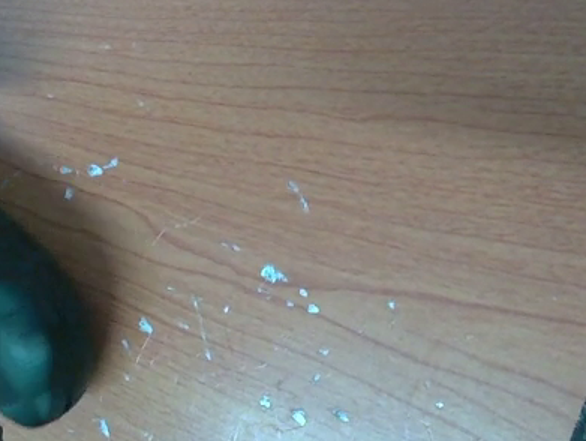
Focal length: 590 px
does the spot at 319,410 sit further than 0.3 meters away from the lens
No.
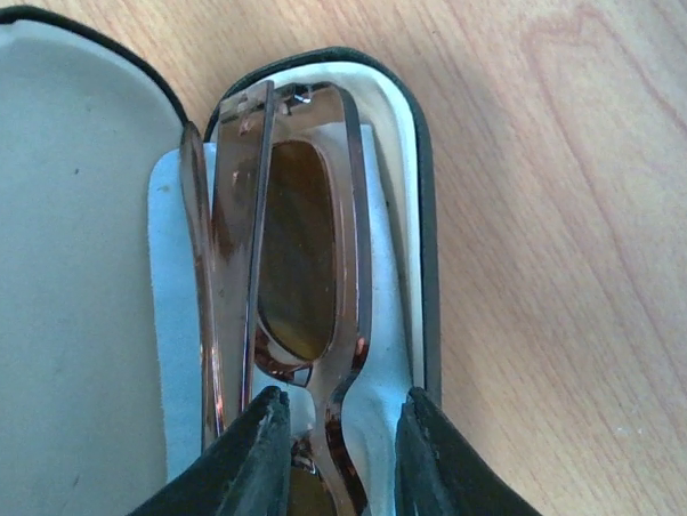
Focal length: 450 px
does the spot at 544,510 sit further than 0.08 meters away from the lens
Yes.
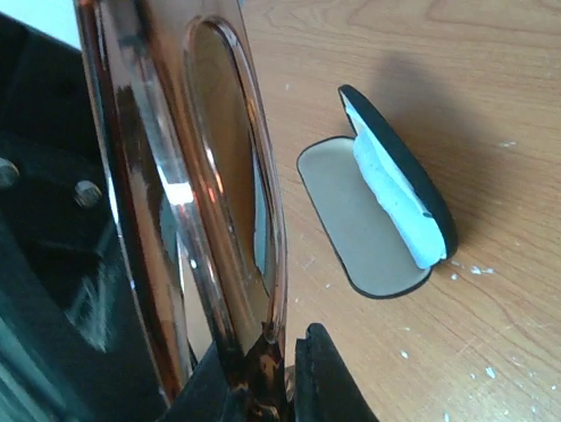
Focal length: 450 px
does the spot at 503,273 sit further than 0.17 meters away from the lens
Yes.
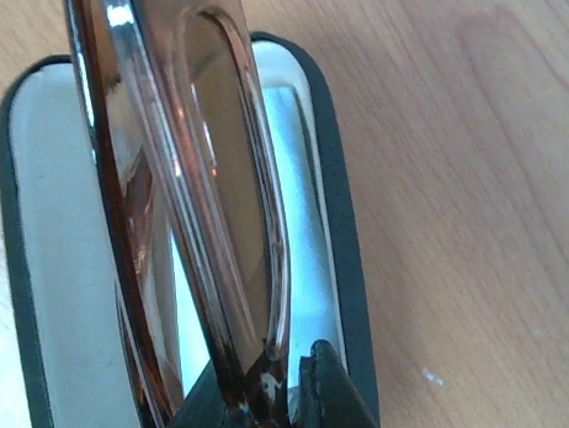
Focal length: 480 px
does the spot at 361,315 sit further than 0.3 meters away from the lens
No.
